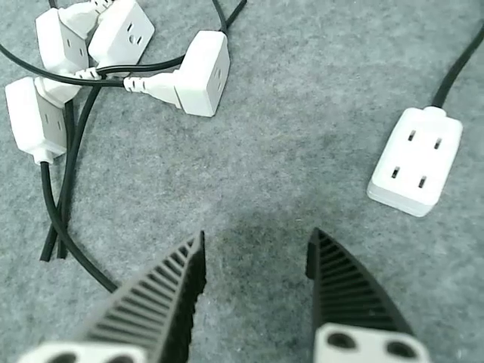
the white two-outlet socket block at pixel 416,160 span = 5.6 centimetres.
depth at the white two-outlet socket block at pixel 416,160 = 16.1 centimetres.
